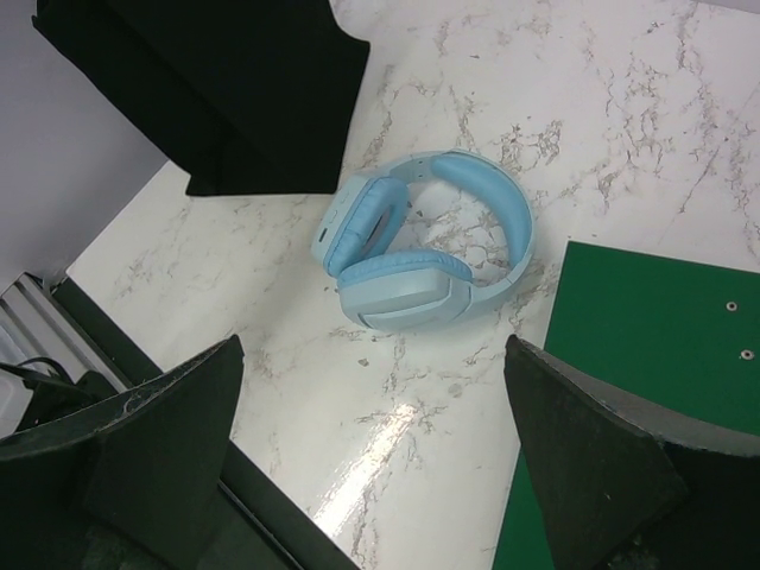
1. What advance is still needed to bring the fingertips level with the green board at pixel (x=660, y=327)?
The green board at pixel (x=660, y=327) is 0.115 metres ahead.
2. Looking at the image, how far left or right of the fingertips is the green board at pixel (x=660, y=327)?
For the green board at pixel (x=660, y=327): 0.212 metres to the right.
